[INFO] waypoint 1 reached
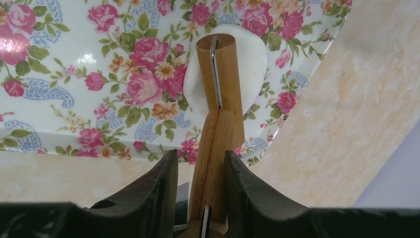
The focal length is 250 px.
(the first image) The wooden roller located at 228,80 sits 6.7 in from the camera.
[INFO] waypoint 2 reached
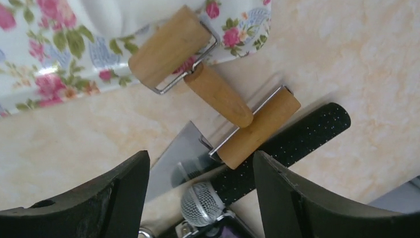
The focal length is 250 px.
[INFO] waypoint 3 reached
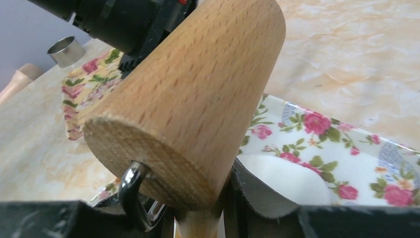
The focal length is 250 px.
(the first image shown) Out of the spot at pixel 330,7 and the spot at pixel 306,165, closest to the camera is the spot at pixel 330,7.
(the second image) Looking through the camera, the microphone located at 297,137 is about 11.8 in away.
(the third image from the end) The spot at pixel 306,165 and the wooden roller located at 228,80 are 11.0 in apart.
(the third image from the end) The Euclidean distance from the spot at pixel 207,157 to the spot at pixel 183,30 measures 4.5 in.
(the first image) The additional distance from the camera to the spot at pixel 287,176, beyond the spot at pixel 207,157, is 9.8 in.
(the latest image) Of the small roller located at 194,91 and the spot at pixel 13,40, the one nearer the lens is the small roller located at 194,91.
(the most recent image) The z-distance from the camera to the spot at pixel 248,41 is 4.2 in.
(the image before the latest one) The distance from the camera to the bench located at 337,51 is 11.4 in.
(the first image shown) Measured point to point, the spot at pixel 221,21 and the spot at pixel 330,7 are 4.6 in apart.
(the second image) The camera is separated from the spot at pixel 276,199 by 4.0 in.
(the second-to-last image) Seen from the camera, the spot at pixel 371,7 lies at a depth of 10.8 in.
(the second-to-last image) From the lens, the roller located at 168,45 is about 7.0 in away.
